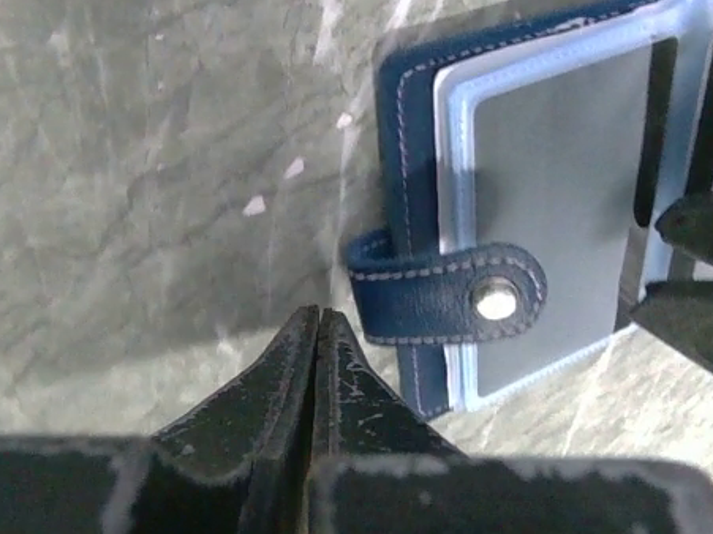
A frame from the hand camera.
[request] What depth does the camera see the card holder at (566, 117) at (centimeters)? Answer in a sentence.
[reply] From the viewpoint of this photo, the card holder is 14.4 centimeters away.
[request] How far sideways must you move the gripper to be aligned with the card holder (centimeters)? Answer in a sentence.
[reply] Lining my fingers up with the card holder takes a sideways move of 5.2 centimeters right.
